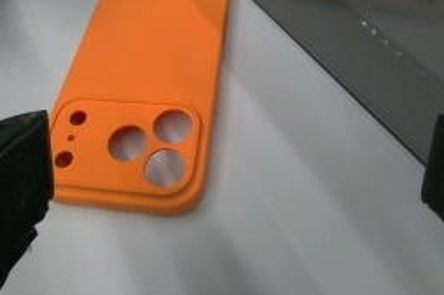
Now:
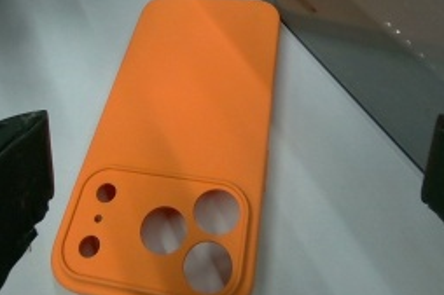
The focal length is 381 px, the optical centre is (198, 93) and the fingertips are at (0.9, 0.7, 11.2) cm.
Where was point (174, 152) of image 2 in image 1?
[137, 83]
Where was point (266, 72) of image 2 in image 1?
[218, 20]
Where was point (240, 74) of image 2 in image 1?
[195, 21]
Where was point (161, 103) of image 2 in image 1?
[126, 47]
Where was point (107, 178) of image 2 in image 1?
[79, 106]
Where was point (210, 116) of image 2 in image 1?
[168, 55]
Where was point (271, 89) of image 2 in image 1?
[222, 33]
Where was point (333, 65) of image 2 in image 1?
[277, 15]
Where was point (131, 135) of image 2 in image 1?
[100, 72]
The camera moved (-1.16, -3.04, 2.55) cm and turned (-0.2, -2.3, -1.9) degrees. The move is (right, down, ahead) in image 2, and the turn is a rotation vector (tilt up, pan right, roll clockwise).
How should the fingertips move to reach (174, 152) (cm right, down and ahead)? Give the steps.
Same point in image 1: (137, 83)
Lens distortion: small
Without the rotation = (137, 83) rotated by (0.2, 2.3, 1.9) degrees = (153, 80)
Disparity in y = 80 - 152 = -72 px
Pixels from centre = 80 - 93 = -13 px
Depth = (focal length * move down - pixels from centre * move ahead) / disparity = (381 * (-3.04) - (-13) * 2.55) / (-72) = (-1158.24 - (-33.15)) / (-72) = -1125.09 / (-72) = 15.6 cm
Right of the camera = (x - centre x) * depth / focal length = (174 - 198) * 15.6 / 381 = -1.0 cm
Down from the camera = (y - centre y) * depth / focal length = (152 - 93) * 15.6 / 381 = 2.4 cm
Offset = (right, down, depth) - fingertips = (-1.0, 2.4, 15.6) - (0.9, 0.7, 11.2) = (-1.9, 1.7, 4.4) cm
Is that point where the fingertips would close? no
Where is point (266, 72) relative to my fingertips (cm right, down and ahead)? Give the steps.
Same point in image 1: (218, 20)
Lens distortion: small
Without the rotation = (218, 20) rotated by (0.2, 2.3, 1.9) degrees = (236, 19)
Disparity in y = 19 - 72 = -53 px
Pixels from centre = 19 - 93 = -74 px
Depth = (focal length * move down - pixels from centre * move ahead) / disparity = (381 * (-3.04) - (-74) * 2.55) / (-53) = (-1158.24 - (-188.7)) / (-53) = -969.54 / (-53) = 18.3 cm
Right of the camera = (x - centre x) * depth / focal length = (266 - 198) * 18.3 / 381 = 3.3 cm
Down from the camera = (y - centre y) * depth / focal length = (72 - 93) * 18.3 / 381 = -1.0 cm
Offset = (right, down, depth) - fingertips = (3.3, -1.0, 18.3) - (0.9, 0.7, 11.2) = (2.4, -1.7, 7.1) cm
Is that point where the fingertips would close? no
